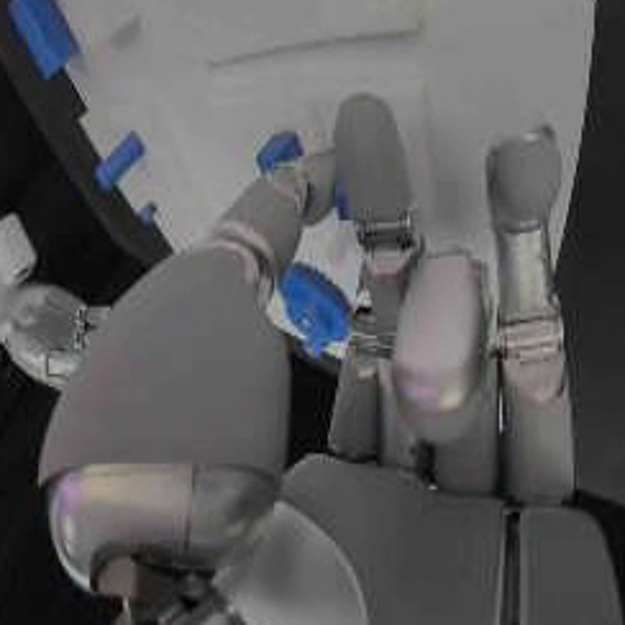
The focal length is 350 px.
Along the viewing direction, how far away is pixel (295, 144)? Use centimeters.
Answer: Its depth is about 13.9 cm.
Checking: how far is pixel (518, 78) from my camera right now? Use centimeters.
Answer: Estimated at 8.2 cm.
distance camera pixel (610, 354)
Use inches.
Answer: Roughly 5.5 in from the viewpoint.
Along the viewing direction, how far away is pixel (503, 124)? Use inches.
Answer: Roughly 3.7 in.
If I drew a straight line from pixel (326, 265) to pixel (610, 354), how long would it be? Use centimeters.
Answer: I get 16.9 cm.
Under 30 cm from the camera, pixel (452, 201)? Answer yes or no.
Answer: yes
